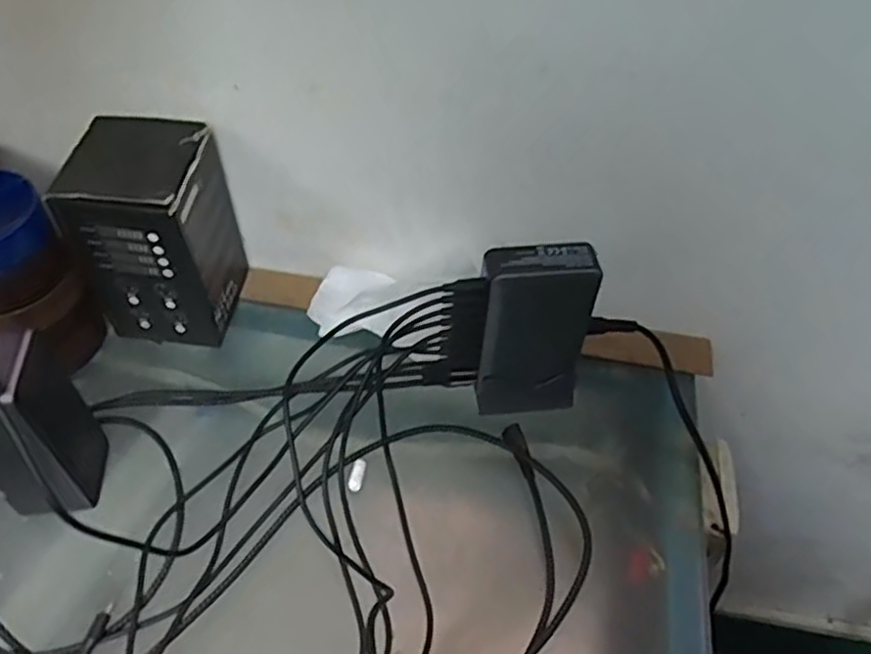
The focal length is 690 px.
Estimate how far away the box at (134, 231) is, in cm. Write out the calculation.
Opposite edges: (154, 117), (156, 342)
Real size: about 16.6 cm
Size in the image = sqrt((156 - 154)^2 + (342 - 117)^2) = 225 px
Depth = focal length * real size / size in the image = 690 * 16.6 / 225 = 50.9 cm
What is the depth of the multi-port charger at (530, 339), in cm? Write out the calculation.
Opposite edges: (536, 245), (536, 411)
Real size: about 11.4 cm
Size in the image = 411 - 245 = 166 px
Depth = focal length * real size / size in the image = 690 * 11.4 / 166 = 47.4 cm
